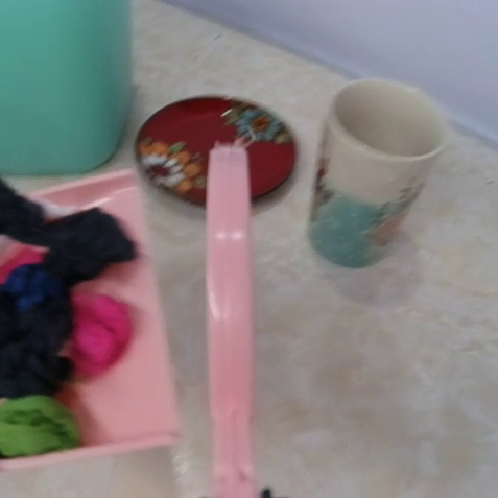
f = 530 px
> From the camera's view, a person staring at the cup hears 'look at the pink dustpan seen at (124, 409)'. Which way do they turn, left or right?
left
> Tap the pink dustpan on its side farthest from the cup. Does it scoot left or right as the camera sees it?
right
> Suppose someone stood far beyond both objects, looking straight back toward the camera. Which would be farther from them, the pink dustpan or the cup?
the pink dustpan
